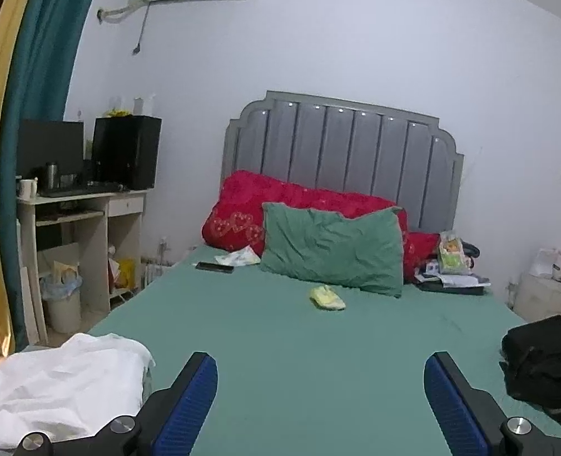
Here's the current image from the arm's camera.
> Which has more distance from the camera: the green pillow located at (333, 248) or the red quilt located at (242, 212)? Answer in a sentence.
When the red quilt located at (242, 212) and the green pillow located at (333, 248) are compared by camera distance, the farther is the red quilt.
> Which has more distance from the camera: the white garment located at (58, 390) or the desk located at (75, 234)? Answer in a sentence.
When the desk located at (75, 234) and the white garment located at (58, 390) are compared by camera distance, the farther is the desk.
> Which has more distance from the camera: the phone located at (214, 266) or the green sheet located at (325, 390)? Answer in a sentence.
When the green sheet located at (325, 390) and the phone located at (214, 266) are compared by camera distance, the farther is the phone.
